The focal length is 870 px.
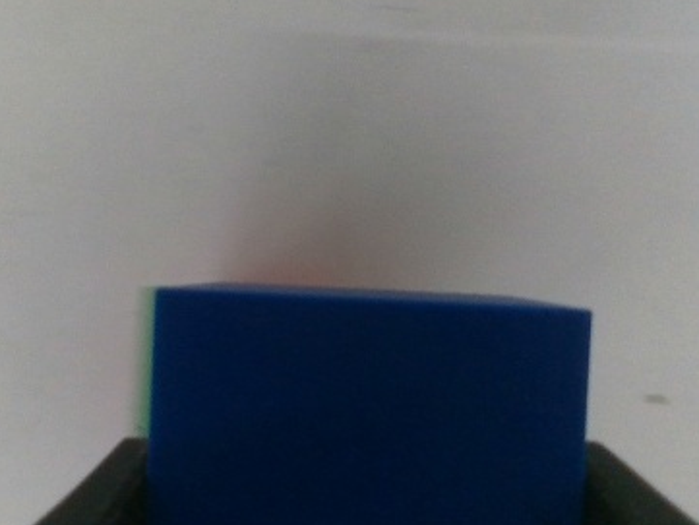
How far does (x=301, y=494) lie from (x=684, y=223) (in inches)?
9.35

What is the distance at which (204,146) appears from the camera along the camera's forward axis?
0.309m

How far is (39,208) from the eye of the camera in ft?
0.999

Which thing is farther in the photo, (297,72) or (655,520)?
(297,72)

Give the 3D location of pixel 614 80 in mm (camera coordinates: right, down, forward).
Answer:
(93, -64, 318)

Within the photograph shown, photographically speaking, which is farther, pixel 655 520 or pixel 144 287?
pixel 144 287

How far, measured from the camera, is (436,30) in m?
0.316

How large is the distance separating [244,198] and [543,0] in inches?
5.03

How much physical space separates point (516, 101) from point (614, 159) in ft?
0.131

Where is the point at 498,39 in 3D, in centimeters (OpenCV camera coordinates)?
(5.3, -7.9, 31.8)

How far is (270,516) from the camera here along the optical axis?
112mm

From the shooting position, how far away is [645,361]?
1.016 feet

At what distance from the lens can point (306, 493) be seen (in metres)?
0.115

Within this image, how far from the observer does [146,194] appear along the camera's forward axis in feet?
1.006

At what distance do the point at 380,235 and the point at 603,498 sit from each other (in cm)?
21.3

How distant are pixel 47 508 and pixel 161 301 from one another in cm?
21.4

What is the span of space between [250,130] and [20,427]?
0.432 ft

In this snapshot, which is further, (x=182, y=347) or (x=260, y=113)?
(x=260, y=113)

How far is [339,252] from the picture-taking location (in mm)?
309

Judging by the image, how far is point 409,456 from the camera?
120mm

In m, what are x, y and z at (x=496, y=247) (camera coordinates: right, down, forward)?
(0.052, -0.005, 0.312)
